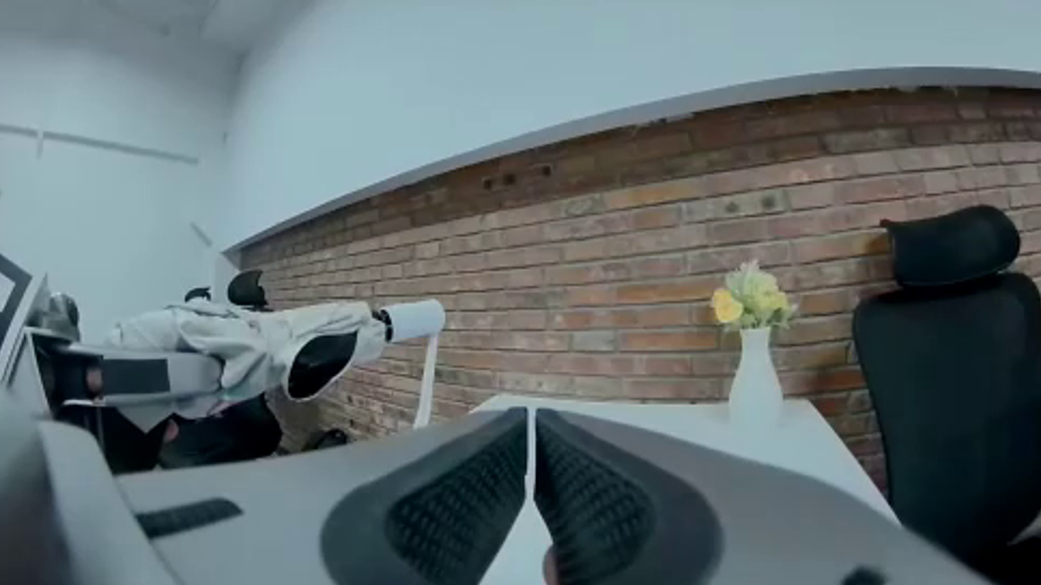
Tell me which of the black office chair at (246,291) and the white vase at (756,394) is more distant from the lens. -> the black office chair
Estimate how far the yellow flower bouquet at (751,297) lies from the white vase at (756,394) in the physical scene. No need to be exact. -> about 7 in
